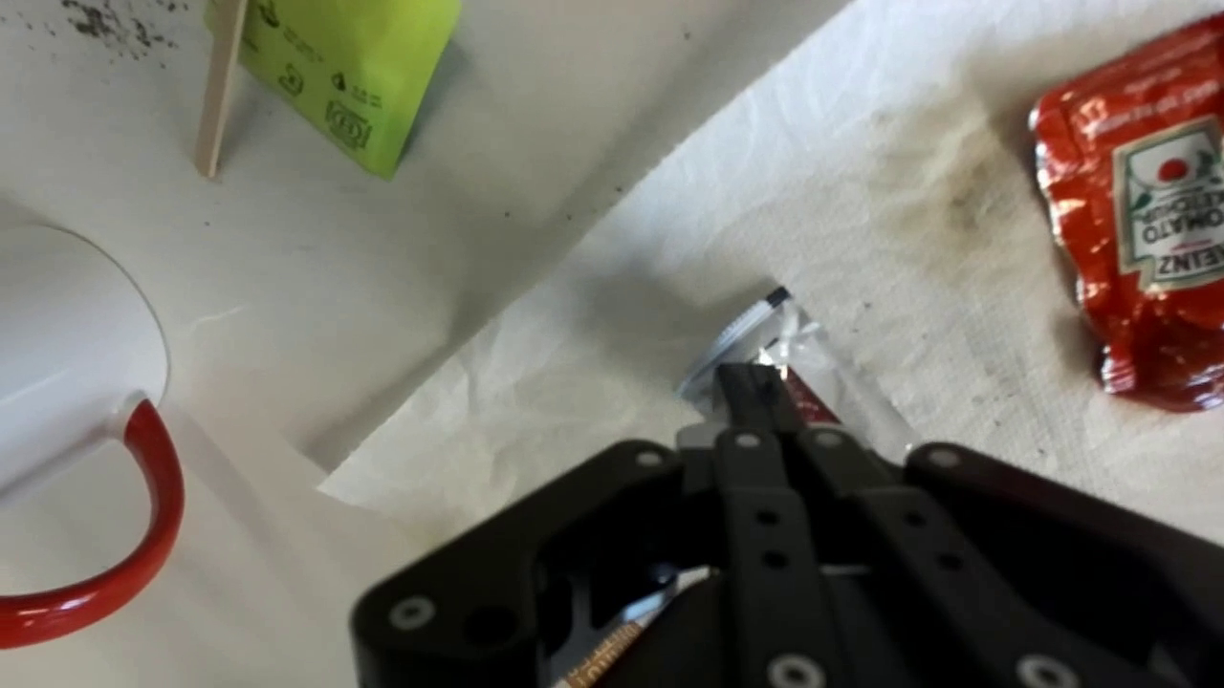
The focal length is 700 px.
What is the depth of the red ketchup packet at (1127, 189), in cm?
15.0
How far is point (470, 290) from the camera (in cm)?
19.3
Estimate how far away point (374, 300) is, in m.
0.202
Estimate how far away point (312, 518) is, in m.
0.238
